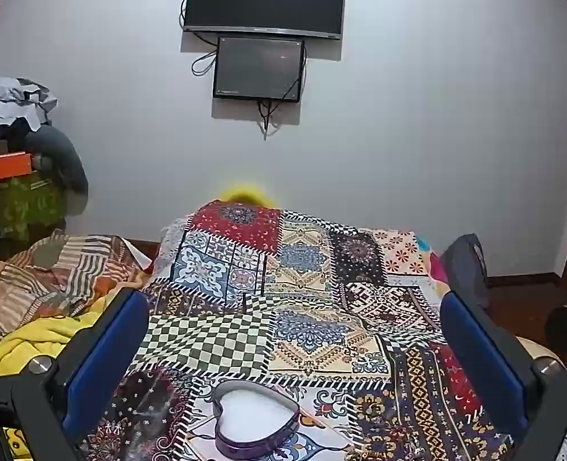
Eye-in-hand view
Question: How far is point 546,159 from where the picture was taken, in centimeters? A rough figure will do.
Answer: 164 centimeters.

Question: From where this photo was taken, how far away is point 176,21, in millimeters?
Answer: 1406 millimeters.

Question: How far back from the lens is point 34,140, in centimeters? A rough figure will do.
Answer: 128 centimeters.

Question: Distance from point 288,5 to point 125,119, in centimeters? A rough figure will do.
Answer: 97 centimeters.

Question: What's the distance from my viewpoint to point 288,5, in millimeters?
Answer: 1334 millimeters.

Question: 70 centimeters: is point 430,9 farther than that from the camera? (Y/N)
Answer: Y.

